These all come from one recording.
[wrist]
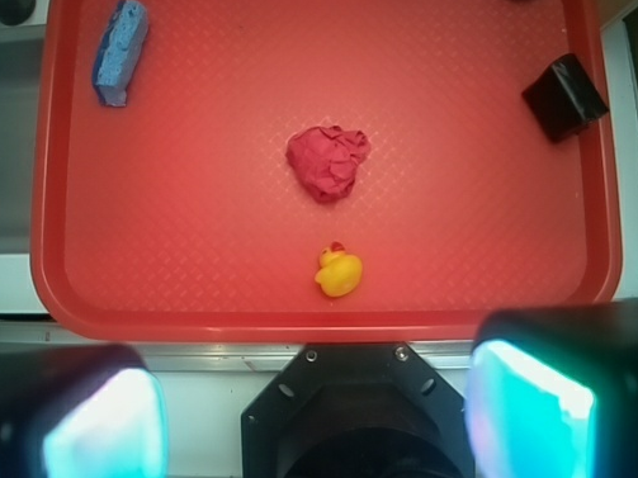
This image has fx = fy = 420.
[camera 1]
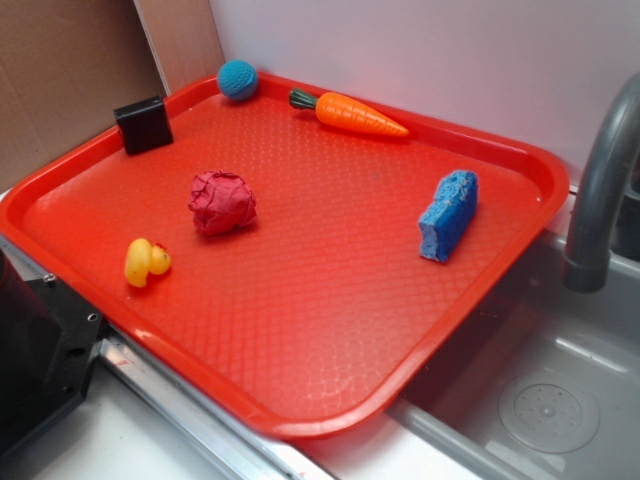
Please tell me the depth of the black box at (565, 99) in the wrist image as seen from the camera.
26 centimetres.
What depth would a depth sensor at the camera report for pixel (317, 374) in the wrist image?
27 centimetres.
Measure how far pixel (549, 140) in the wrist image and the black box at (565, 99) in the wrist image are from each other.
5 centimetres.
